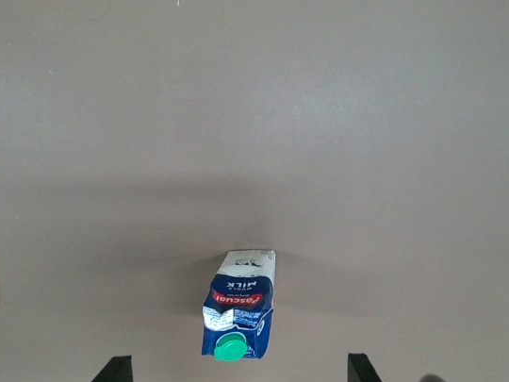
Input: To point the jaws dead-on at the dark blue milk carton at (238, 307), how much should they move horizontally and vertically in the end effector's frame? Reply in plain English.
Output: The gripper should go 15 mm to the left and 50 mm down.
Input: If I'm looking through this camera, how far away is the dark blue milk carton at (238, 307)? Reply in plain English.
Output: That's 389 mm.
